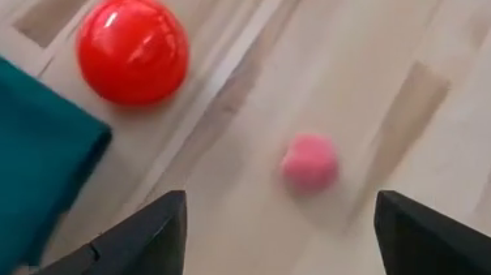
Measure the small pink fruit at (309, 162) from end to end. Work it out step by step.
True size ≈ 4.0 cm
Opposite edges: (309, 133), (309, 196)
Size in pixels = 196 − 133 = 63 px
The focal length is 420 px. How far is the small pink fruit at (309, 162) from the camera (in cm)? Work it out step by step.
Distance = focal length × true size / size in pixels = 420 × 4.0 / 63 = 26.7 cm
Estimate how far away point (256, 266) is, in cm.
25.2
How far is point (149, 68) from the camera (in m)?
0.208
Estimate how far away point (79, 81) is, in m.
0.239
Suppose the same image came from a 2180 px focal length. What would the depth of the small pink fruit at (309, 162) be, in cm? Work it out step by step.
Distance = focal length × true size / size in pixels = 2180 × 4.0 / 63 = 138.4 cm
